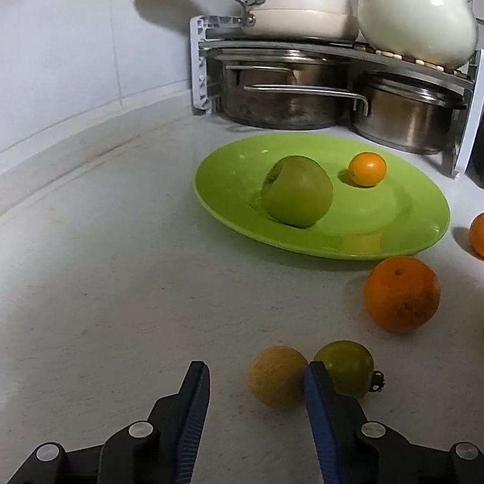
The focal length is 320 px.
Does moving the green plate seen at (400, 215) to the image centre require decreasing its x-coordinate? yes
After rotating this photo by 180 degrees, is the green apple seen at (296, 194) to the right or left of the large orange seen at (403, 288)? right
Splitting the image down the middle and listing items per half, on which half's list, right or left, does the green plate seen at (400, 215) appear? right
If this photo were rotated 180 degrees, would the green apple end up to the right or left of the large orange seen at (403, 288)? right
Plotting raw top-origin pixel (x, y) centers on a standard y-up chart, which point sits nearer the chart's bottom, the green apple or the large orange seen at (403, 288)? the green apple
